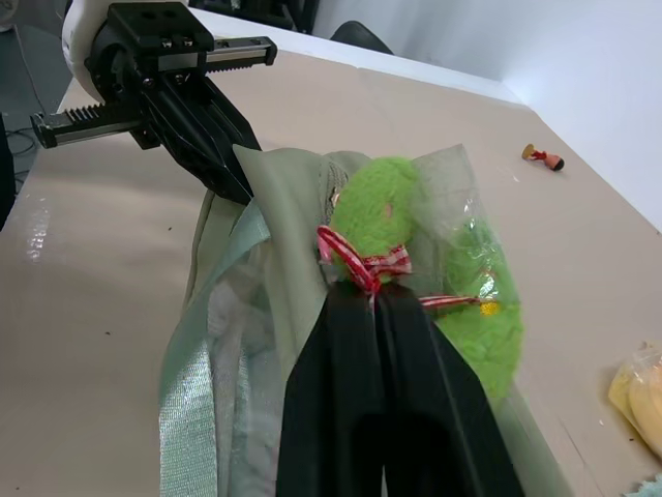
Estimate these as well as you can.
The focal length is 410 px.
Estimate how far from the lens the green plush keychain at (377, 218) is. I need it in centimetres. 10.6 centimetres or so.
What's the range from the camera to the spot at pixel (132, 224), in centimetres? It's 31.0 centimetres away.
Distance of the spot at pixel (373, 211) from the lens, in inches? That's 4.2 inches.
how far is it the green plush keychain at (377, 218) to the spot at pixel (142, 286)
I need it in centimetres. I'd say 22.1 centimetres.
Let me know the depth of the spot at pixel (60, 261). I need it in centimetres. Its depth is about 27.0 centimetres.
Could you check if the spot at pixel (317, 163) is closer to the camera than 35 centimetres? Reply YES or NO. YES
